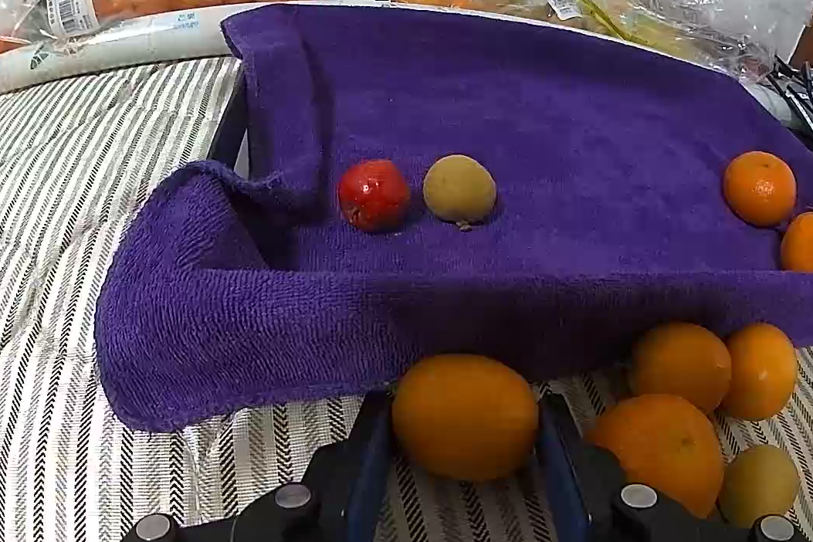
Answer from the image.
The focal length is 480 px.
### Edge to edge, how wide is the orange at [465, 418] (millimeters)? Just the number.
35

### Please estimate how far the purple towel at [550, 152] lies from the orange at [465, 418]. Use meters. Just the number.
0.157

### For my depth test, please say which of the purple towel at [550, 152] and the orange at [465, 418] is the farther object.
purple towel

